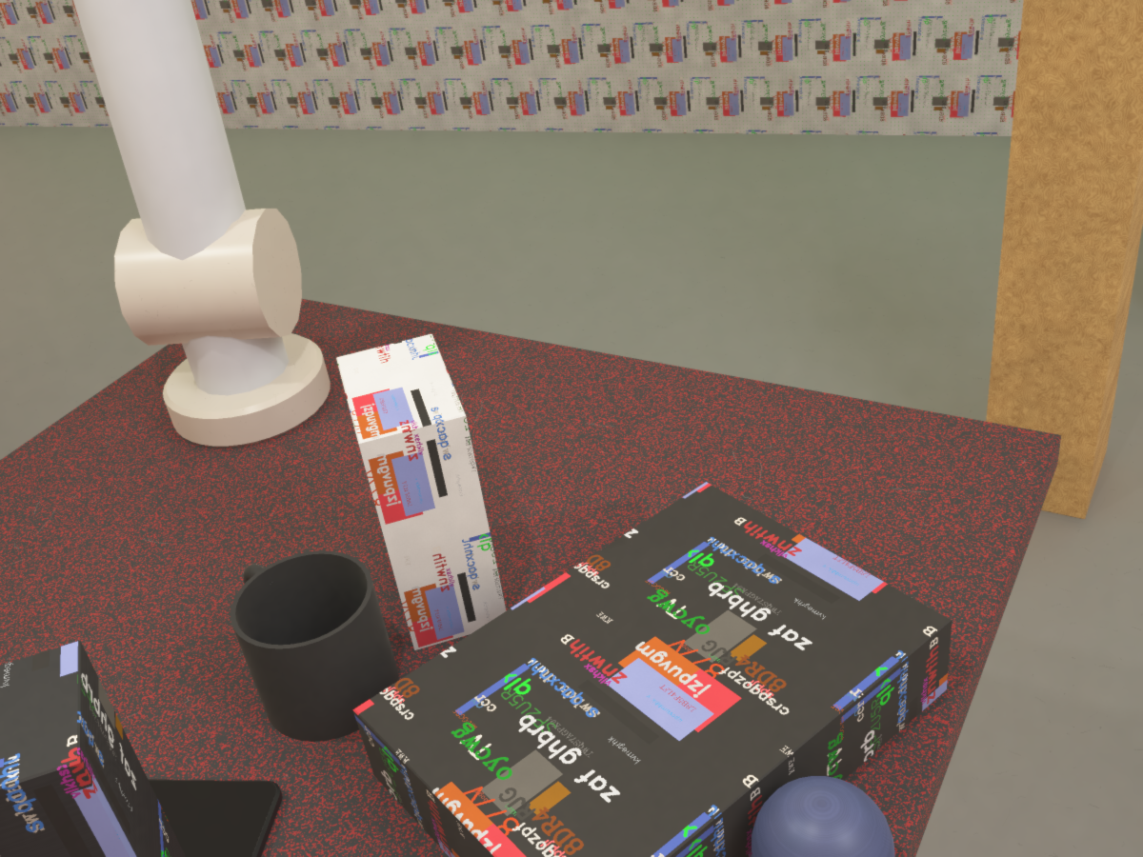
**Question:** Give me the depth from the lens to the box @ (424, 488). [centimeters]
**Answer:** 69.8

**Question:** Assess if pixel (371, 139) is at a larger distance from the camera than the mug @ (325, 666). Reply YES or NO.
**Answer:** YES

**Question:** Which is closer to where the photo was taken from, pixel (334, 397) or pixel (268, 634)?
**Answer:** pixel (268, 634)

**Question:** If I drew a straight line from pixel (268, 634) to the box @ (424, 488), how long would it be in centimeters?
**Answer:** 14.3

